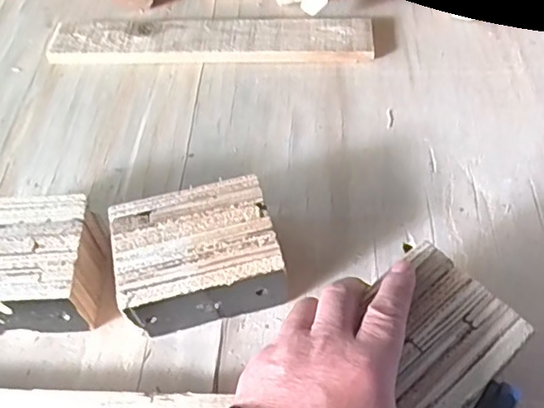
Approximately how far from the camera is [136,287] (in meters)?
0.401

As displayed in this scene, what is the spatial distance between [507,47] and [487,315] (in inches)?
14.93

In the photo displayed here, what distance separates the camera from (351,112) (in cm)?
57.4

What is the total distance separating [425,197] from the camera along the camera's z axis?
504mm

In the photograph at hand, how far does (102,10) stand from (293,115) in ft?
1.081

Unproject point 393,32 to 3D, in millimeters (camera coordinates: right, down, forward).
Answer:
(139, -196, 645)

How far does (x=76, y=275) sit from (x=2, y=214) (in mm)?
90

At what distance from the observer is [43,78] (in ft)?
2.150

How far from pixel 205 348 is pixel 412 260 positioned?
172 millimetres

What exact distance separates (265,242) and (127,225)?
10.8 cm

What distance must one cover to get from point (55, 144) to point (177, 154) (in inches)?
5.23

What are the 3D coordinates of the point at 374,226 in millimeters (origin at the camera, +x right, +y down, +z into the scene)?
(89, 20, 490)

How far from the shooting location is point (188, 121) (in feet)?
1.920

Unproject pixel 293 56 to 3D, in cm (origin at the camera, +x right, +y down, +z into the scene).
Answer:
(2.3, -16.4, 62.6)

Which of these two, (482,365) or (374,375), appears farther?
(482,365)

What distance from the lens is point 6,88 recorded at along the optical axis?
2.143 ft

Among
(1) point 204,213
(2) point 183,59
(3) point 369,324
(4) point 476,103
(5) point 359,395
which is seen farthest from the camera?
(2) point 183,59

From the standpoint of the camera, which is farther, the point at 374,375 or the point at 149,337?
the point at 149,337

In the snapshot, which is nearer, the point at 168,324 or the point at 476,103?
the point at 168,324

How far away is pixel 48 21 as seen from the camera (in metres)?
0.728

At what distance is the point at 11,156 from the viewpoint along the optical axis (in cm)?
58.2

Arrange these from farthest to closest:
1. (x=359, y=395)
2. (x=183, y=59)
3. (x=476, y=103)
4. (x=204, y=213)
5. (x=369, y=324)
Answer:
(x=183, y=59)
(x=476, y=103)
(x=204, y=213)
(x=369, y=324)
(x=359, y=395)

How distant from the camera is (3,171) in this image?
0.572 m
